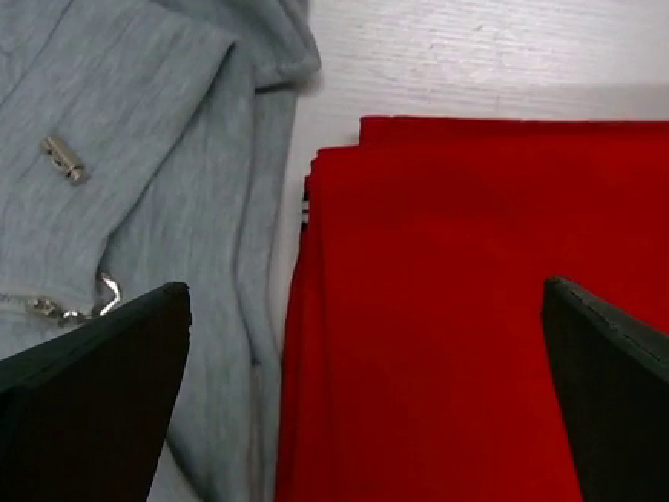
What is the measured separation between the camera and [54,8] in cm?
25.8

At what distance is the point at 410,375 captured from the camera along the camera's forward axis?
0.26m

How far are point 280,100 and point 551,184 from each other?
0.13 meters

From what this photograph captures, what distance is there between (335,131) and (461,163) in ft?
0.26

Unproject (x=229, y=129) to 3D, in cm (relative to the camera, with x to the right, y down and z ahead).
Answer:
(-4.7, -5.5, 27.5)

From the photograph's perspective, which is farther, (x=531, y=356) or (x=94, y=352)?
(x=531, y=356)

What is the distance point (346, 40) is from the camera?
0.29 metres

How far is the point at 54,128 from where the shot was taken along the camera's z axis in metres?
0.27

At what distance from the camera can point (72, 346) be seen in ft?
0.34

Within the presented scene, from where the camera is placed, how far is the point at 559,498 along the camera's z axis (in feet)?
0.88

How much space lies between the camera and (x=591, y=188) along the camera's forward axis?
242 mm

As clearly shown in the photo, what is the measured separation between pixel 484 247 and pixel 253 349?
117 mm

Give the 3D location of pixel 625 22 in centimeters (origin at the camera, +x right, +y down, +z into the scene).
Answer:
(14.4, -11.4, 28.3)

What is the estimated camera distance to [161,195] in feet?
0.92

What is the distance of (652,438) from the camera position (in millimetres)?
85

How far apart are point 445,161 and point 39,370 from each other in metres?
0.18

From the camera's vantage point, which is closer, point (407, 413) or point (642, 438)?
point (642, 438)

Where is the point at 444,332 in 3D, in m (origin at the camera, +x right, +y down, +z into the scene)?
(0.047, 0.034, 0.257)

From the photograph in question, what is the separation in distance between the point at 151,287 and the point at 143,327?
0.536 ft

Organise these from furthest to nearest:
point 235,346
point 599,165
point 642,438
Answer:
point 235,346
point 599,165
point 642,438

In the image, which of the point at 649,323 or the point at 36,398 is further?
the point at 649,323

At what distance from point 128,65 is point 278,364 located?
15.1 cm

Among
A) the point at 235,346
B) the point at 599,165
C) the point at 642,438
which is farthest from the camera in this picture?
the point at 235,346
